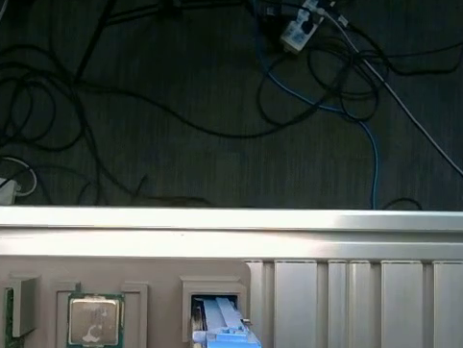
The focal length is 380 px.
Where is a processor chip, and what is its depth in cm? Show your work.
Position in the image: (94, 321)
Endpoints: (68, 321), (122, 322)
Size in the image = √((122 - 68)² + (322 - 321)²) = 54 px
True size ≈ 3.6 cm
Distance = focal length × true size / size in the image = 380 × 3.6 / 54 = 25.3 cm
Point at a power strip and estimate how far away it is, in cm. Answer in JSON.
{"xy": [4, 191], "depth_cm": 106.5}
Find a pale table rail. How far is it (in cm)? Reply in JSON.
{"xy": [202, 219], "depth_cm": 27.5}
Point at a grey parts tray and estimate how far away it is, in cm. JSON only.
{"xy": [38, 275], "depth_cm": 25.8}
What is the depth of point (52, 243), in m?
0.27
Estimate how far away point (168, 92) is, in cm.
110.2
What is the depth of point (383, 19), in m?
1.13
